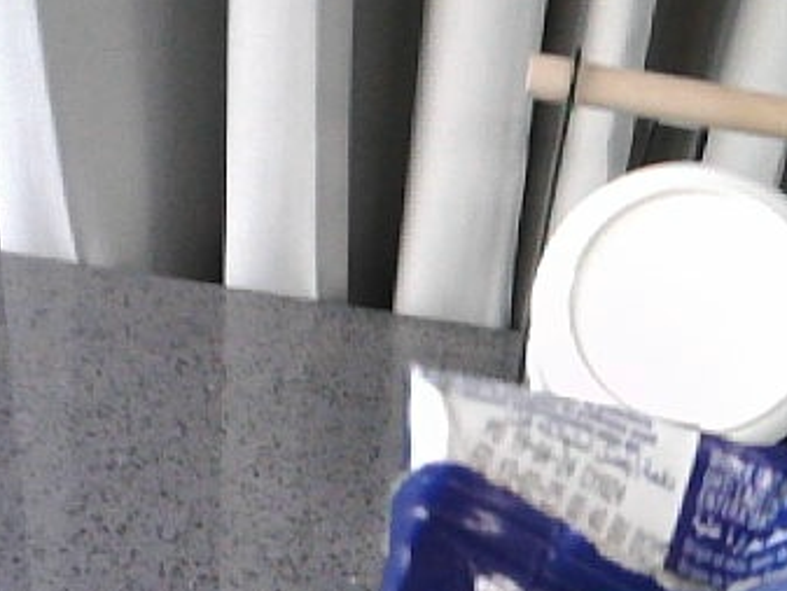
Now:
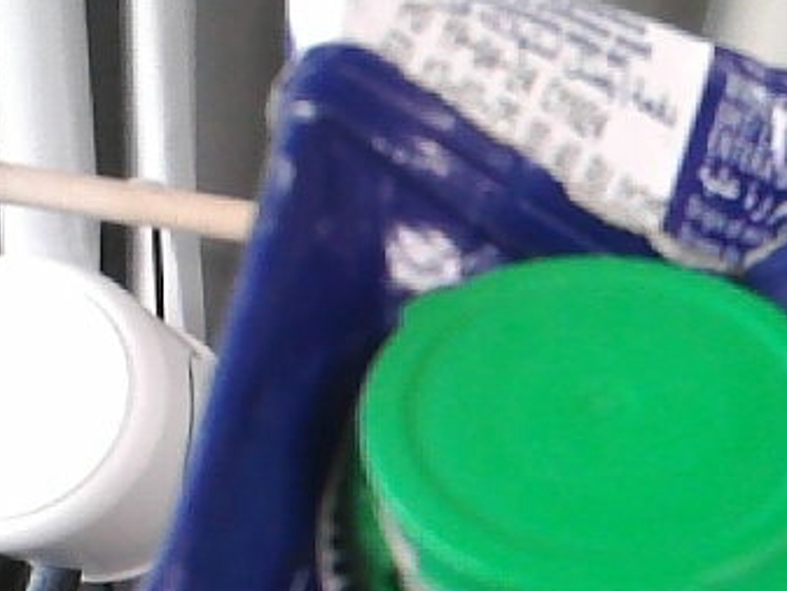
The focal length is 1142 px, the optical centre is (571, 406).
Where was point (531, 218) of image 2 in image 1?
moved
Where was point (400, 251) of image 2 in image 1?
moved
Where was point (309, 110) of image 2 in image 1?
moved
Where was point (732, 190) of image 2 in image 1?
moved
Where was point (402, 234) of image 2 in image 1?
moved
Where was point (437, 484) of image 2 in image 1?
moved
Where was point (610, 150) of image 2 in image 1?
moved
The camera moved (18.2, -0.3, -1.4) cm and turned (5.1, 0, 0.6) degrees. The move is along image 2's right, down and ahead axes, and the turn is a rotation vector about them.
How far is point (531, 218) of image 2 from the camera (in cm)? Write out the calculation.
Same point in image 1: it moved, so can't triangulate
Depth ≈ 7.8 cm
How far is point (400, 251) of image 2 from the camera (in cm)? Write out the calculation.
Same point in image 1: it moved, so can't triangulate
Depth ≈ 7.4 cm
